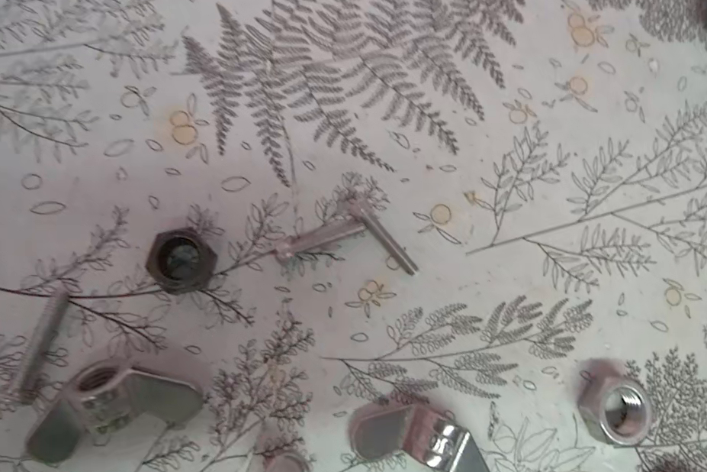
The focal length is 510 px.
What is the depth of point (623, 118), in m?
0.234
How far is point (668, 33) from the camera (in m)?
0.247
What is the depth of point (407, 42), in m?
0.225
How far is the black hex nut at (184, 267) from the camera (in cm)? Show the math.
Real size ≈ 2.4 cm
Edge pixels: (156, 236), (203, 287)
Apparent size = √((203 − 156)² + (287 − 236)²) = 69 px
Depth = focal length × real size ÷ apparent size = 510 × 2.4 ÷ 69 = 17.7 cm
